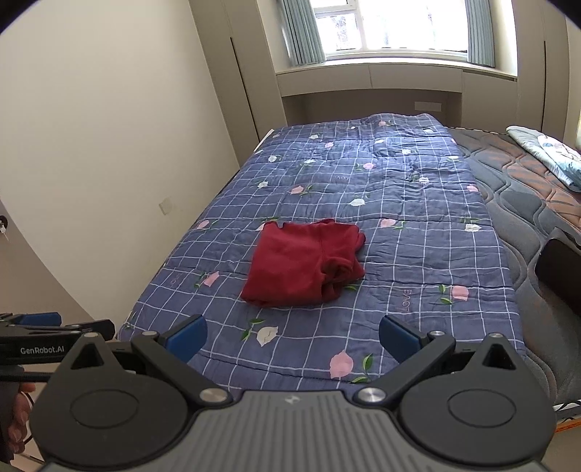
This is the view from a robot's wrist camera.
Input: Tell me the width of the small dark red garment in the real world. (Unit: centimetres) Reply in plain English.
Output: I'd estimate 23.5 centimeters.
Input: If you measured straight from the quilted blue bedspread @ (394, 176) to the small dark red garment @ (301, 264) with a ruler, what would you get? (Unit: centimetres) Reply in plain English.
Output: roughly 51.8 centimeters
